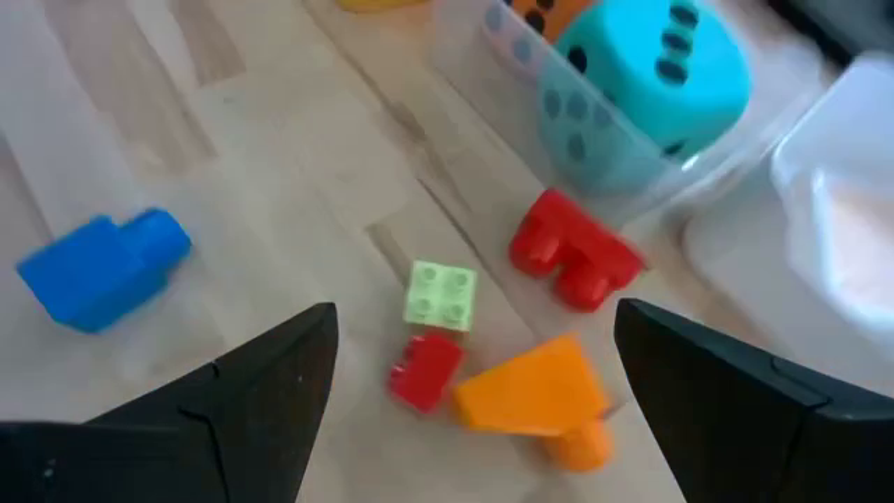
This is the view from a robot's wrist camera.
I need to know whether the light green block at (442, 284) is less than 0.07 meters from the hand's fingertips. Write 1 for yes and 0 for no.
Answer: 0
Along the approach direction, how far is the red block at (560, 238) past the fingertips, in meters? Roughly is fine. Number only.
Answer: 0.13
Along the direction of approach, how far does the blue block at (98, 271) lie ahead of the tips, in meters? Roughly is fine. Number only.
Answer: 0.08
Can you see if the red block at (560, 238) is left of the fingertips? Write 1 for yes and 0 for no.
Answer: 0
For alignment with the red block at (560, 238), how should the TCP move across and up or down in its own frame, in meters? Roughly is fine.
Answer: right: 0.05, down: 0.02
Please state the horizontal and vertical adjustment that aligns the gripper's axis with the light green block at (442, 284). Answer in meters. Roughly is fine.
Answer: left: 0.01, down: 0.04
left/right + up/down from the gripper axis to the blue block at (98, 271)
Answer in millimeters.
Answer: left: 157, down: 20
